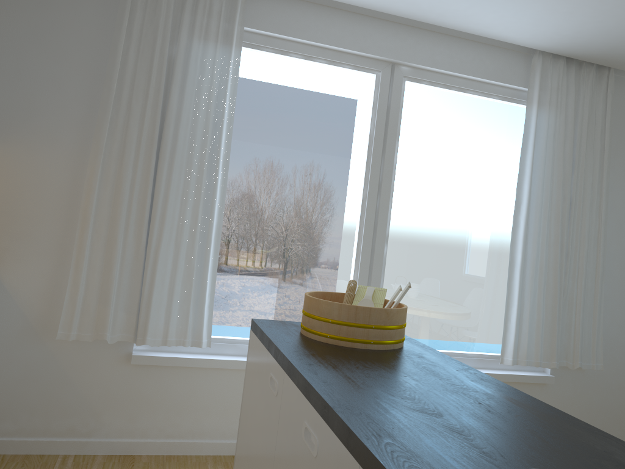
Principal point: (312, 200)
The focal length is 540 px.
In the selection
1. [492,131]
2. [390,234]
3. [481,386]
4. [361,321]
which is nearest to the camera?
[481,386]

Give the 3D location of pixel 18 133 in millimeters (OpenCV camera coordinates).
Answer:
(-1545, -351, 2833)

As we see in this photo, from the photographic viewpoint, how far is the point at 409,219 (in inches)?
139

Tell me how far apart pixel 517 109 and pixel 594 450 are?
308cm

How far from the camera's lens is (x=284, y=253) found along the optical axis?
3300 millimetres

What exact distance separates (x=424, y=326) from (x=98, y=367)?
1.99 metres

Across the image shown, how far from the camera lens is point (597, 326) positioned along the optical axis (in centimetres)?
370

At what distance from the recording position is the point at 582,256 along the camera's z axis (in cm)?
368

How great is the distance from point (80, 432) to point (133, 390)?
1.09 feet

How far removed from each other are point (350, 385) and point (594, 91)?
333 cm

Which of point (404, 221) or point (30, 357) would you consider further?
point (404, 221)

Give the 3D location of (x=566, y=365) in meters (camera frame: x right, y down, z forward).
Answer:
(1.70, 1.10, 3.61)

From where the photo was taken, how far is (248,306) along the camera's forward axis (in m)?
3.23

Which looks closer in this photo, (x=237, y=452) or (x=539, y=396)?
(x=237, y=452)

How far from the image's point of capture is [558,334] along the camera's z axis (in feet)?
11.7

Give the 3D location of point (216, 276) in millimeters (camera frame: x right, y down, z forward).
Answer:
(-563, 451, 3185)

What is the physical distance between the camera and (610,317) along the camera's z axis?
3.84 m

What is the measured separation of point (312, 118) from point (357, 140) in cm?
33

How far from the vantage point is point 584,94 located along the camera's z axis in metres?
3.75

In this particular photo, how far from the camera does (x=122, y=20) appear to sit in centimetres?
292

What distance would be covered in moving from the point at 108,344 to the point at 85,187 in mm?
853

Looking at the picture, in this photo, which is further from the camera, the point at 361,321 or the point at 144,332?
the point at 144,332

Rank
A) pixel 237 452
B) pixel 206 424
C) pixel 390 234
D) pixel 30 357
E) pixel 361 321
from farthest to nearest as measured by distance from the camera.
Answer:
pixel 390 234 > pixel 206 424 > pixel 30 357 > pixel 237 452 > pixel 361 321
